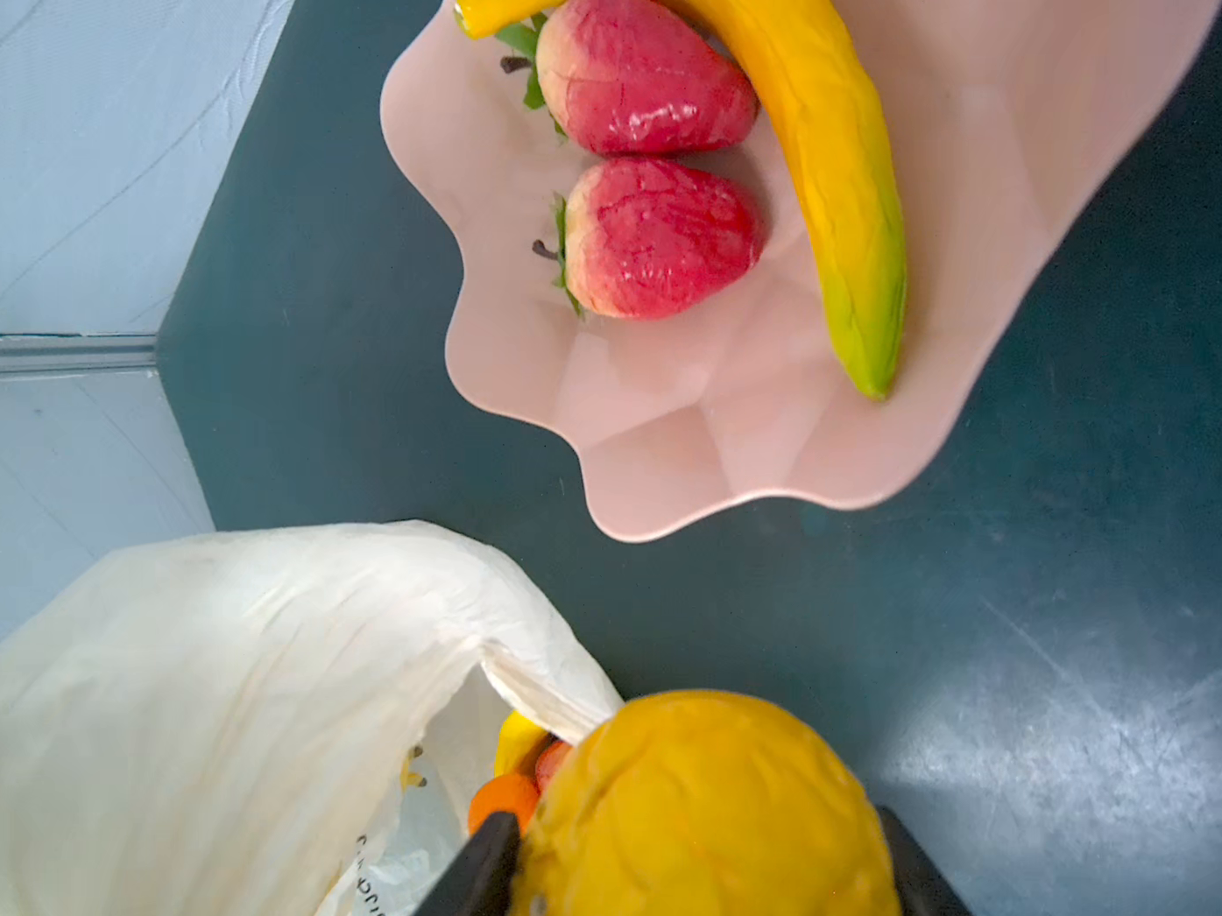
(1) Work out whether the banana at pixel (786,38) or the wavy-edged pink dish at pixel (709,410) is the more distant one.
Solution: the wavy-edged pink dish
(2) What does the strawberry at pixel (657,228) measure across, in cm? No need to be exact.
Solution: 7 cm
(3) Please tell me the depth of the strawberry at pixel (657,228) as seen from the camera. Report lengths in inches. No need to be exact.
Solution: 8 in
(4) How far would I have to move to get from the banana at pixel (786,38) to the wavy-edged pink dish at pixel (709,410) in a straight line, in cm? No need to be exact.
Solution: 11 cm
